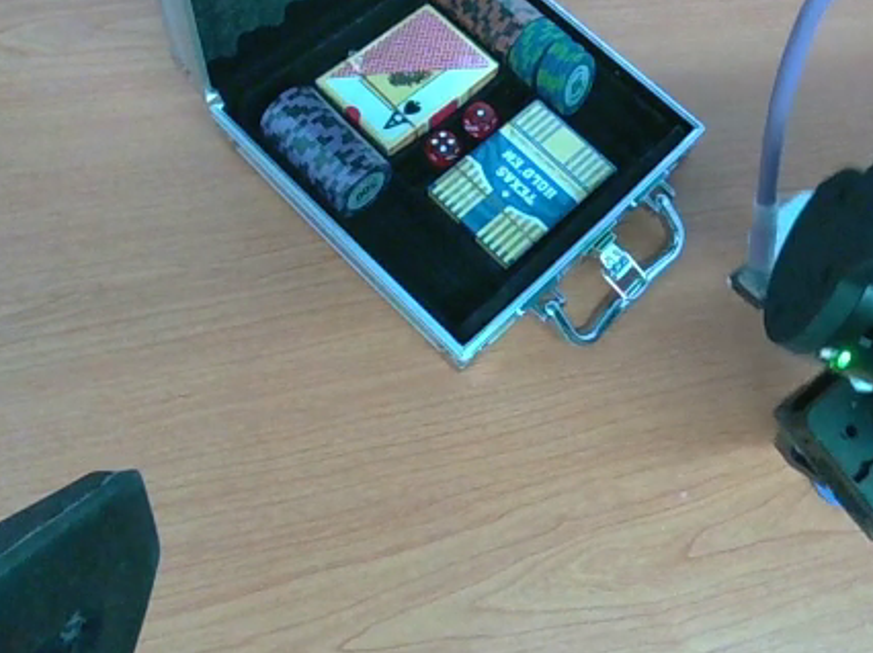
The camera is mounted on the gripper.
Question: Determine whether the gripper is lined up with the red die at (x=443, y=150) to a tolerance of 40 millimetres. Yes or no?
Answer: no

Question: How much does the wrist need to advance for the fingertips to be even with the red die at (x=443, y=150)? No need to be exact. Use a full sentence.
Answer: Along the gripper's pointing direction, the red die at (x=443, y=150) lies ahead of the fingertips by 371 millimetres.

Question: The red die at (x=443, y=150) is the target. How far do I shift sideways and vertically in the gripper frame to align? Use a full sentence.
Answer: To center the red die at (x=443, y=150) on the tool axis, the gripper moves 45 millimetres to the left and 82 millimetres down.

